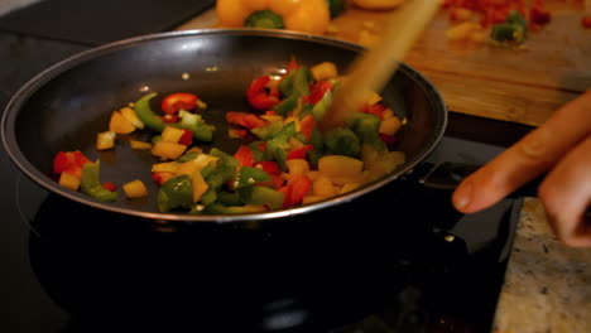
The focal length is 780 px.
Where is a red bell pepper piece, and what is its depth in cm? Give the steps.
Position in the image: (245, 120)
Edge pixels: (226, 116), (265, 124)
Size in the image = sqrt((265 - 226)**2 + (124 - 116)**2) = 40 px
Real size ~ 3.0 cm
Depth = focal length * real size / size in the image = 780 * 3.0 / 40 = 58.5 cm
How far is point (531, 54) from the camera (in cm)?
71.4
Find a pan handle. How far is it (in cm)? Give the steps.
Position in the image: (460, 173)
Edge pixels: (416, 175), (537, 188)
Size in the image = sqrt((537 - 416)**2 + (188 - 175)**2) = 122 px
Real size ~ 6.9 cm
Depth = focal length * real size / size in the image = 780 * 6.9 / 122 = 44.1 cm
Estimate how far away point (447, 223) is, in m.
0.495
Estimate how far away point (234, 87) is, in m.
0.655
